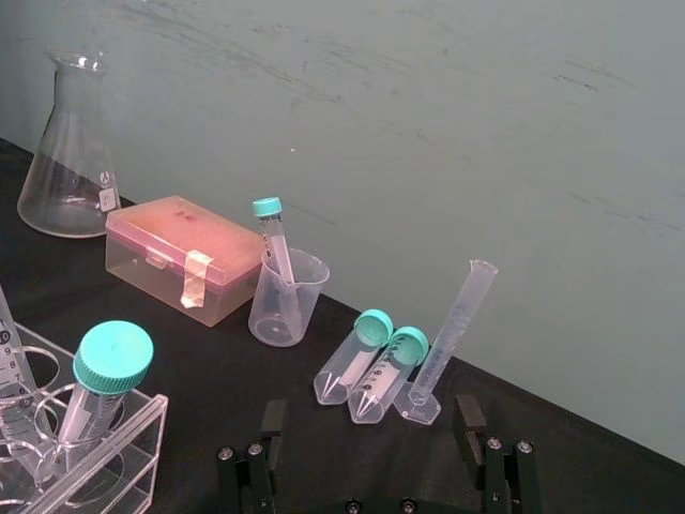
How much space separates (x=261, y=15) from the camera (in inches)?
24.47

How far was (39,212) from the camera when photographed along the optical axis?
0.369 m

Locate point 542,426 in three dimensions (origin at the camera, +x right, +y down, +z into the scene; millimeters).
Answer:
(174, 145, 372)

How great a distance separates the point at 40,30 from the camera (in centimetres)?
76.0

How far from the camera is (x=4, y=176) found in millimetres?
439

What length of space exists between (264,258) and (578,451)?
31.4 cm

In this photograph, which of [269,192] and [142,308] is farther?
[269,192]

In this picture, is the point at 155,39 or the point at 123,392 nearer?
the point at 123,392

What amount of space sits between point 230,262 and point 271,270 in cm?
3.7

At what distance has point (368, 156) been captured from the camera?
640 mm

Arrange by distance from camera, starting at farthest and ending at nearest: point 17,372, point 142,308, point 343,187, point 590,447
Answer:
point 343,187, point 590,447, point 142,308, point 17,372

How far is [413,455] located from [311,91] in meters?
0.530

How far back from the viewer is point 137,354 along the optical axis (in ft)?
0.517

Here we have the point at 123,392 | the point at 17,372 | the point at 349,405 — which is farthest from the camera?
the point at 349,405

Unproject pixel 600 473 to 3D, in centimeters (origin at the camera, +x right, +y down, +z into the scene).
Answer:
(21.0, 17.3, 34.4)

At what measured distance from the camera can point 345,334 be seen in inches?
15.61

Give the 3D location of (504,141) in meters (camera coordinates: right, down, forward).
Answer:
(0.215, -0.166, 0.572)

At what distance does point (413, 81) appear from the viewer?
1.918 feet

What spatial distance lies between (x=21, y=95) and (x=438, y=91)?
813 mm

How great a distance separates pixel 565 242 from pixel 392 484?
1.498 feet

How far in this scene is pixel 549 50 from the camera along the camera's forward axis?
52.2 centimetres

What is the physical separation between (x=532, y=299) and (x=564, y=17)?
374 mm

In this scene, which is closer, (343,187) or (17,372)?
(17,372)
